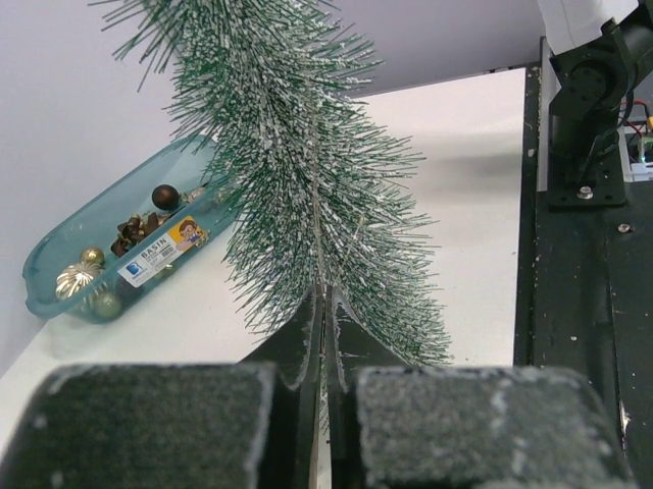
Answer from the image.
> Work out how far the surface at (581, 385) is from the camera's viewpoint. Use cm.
Its depth is about 3.3 centimeters.
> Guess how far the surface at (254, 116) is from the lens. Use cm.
Maybe 15.8 centimeters.
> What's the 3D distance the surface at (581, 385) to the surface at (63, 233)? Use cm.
82.7 centimeters or so.
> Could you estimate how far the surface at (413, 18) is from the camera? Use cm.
70.7 centimeters, roughly.
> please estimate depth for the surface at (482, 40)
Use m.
Maybe 0.696 meters.
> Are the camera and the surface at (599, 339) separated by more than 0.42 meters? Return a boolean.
False
